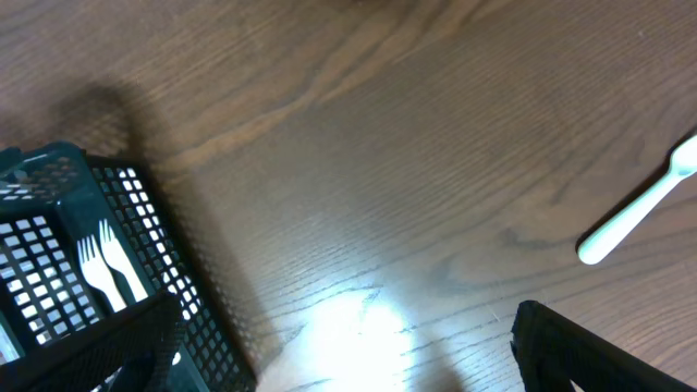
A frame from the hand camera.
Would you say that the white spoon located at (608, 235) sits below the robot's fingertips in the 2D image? no
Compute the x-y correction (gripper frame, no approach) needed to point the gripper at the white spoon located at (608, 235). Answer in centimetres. 23.4 right and 9.3 down
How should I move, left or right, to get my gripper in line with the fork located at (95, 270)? left
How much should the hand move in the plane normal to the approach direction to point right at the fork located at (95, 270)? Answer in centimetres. 24.6 left and 13.9 down
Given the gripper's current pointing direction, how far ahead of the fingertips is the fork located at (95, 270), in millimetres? 208
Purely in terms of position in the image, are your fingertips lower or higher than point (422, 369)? higher
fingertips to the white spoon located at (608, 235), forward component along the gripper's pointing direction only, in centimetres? 20.0
